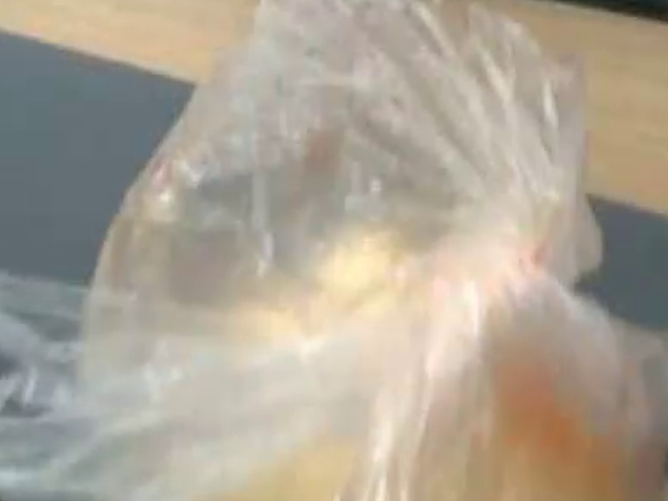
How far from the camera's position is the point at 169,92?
28.4 centimetres

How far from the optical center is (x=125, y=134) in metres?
0.260

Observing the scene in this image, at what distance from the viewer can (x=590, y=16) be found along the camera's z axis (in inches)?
13.85

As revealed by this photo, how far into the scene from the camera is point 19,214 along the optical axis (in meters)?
0.221

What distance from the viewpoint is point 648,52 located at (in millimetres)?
323
